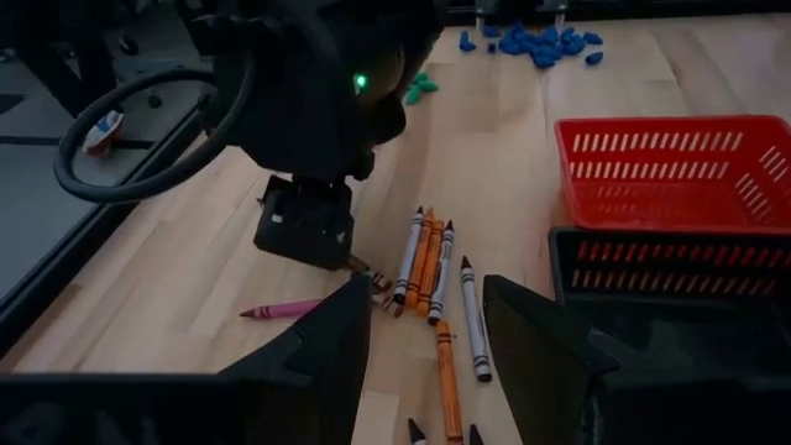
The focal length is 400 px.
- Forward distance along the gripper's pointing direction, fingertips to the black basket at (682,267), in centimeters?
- approximately 12.2 centimeters
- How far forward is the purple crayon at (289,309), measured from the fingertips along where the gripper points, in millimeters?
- approximately 150 millimeters
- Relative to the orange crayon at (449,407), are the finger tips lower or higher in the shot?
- higher
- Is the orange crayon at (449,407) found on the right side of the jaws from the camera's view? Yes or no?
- yes
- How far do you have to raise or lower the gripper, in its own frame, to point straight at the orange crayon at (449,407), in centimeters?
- down 11.8 centimeters
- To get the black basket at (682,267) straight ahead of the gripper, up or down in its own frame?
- down
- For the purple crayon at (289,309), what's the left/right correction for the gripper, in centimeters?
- left 8.8 centimeters
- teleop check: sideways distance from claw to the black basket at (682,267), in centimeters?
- right 16.2 centimeters
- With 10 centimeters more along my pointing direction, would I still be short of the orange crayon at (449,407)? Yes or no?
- no
